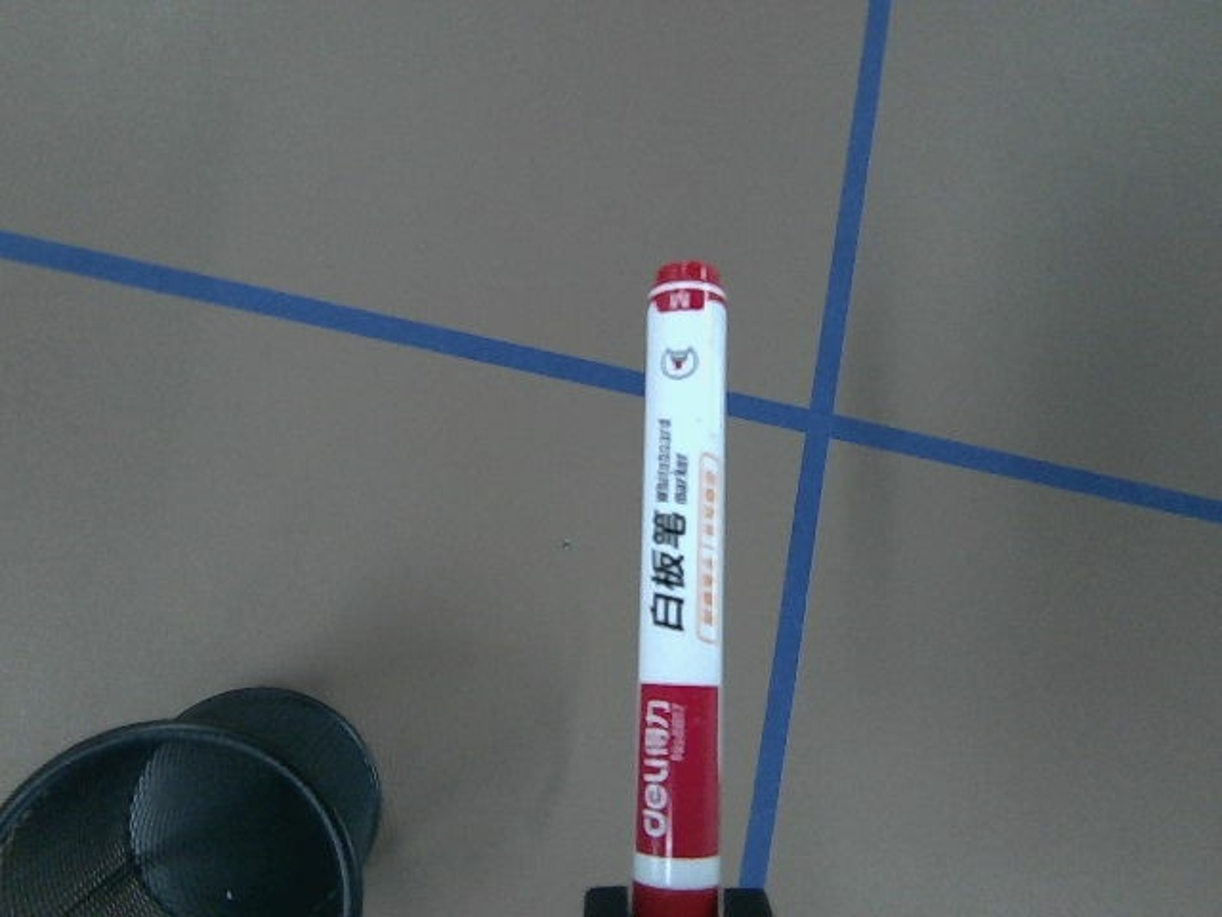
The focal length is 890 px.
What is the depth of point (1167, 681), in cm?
38.1
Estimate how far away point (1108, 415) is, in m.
0.388
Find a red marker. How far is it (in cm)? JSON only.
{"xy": [676, 868], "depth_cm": 14.8}
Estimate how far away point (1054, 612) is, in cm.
37.5
